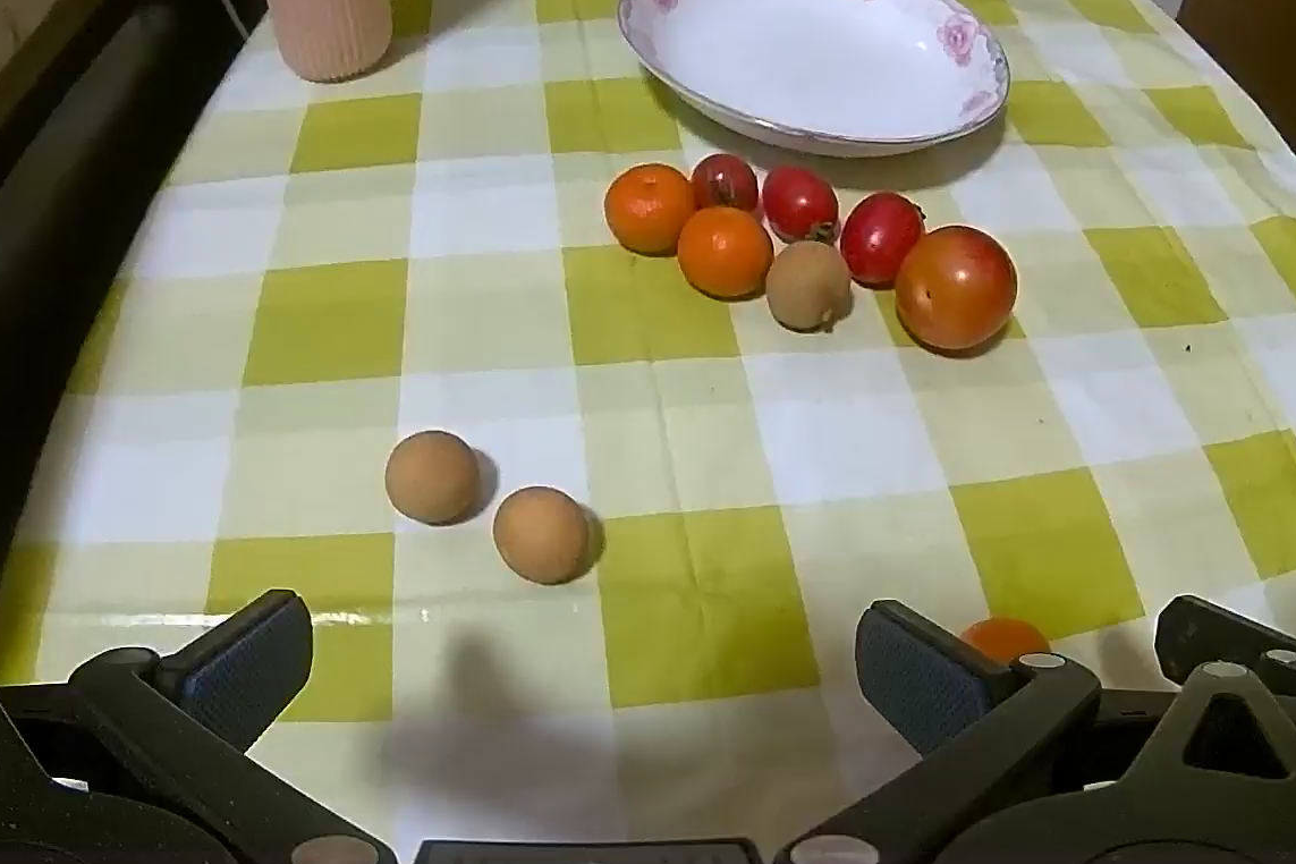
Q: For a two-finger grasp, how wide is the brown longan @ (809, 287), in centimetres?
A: 2.9 cm
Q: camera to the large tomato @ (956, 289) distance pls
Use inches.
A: 10.0 in
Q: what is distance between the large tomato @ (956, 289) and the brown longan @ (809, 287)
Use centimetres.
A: 4.9 cm
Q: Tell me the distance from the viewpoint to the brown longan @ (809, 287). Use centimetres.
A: 26.9 cm
